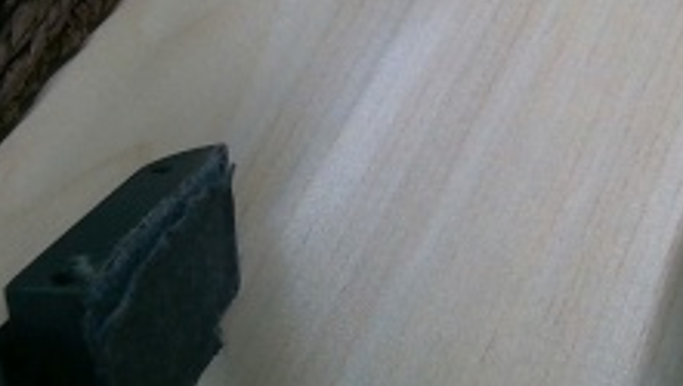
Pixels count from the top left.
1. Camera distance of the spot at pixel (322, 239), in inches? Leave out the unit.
4.2
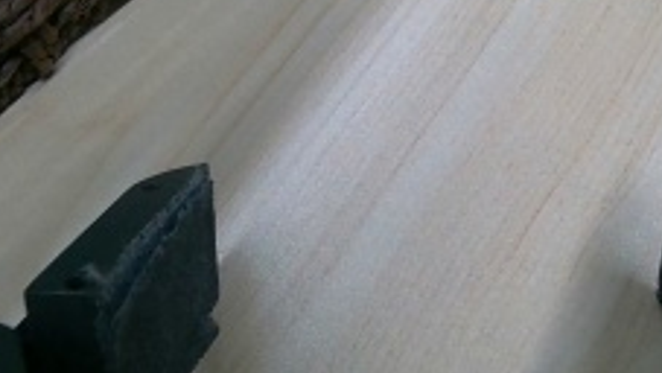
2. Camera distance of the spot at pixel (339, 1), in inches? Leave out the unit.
5.3
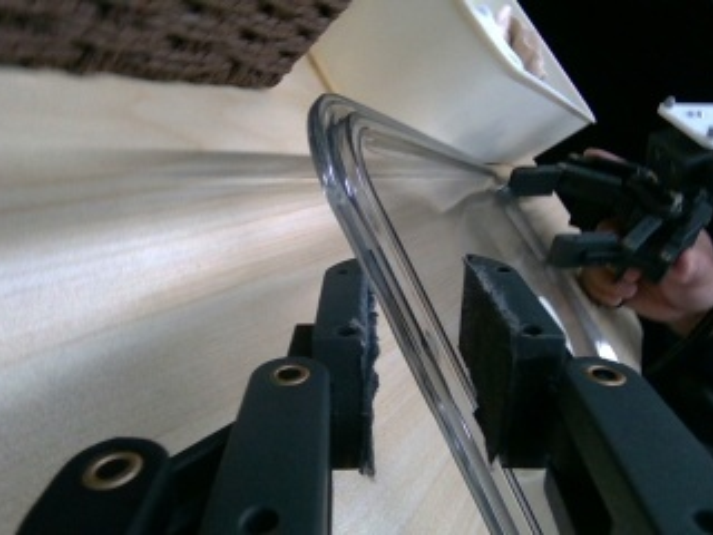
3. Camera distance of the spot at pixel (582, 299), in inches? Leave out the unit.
14.7
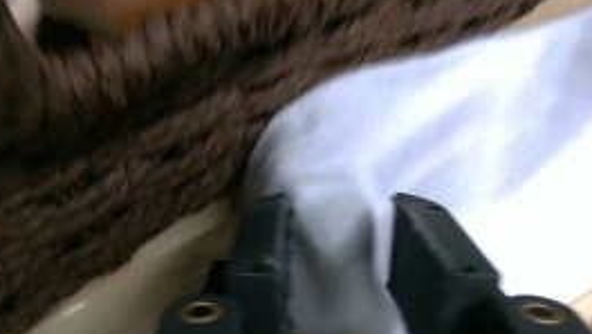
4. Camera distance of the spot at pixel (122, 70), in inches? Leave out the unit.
2.8
